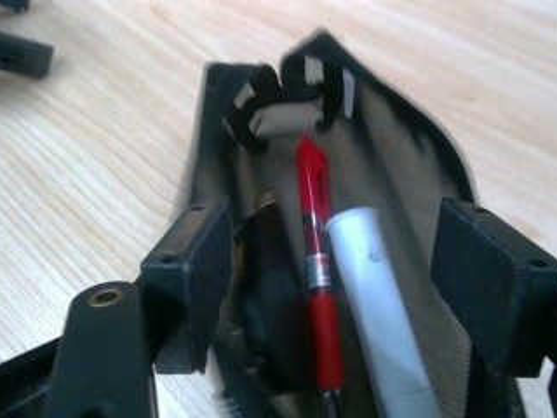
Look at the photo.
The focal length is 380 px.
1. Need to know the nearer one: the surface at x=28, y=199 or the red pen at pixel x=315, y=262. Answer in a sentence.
The nearer to the camera, of the surface at x=28, y=199 and the red pen at pixel x=315, y=262, is the red pen at pixel x=315, y=262.
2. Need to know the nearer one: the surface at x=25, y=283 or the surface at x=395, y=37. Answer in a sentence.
The nearer to the camera, of the surface at x=25, y=283 and the surface at x=395, y=37, is the surface at x=25, y=283.
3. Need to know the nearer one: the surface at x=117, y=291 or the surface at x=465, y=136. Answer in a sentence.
The nearer to the camera, of the surface at x=117, y=291 and the surface at x=465, y=136, is the surface at x=117, y=291.
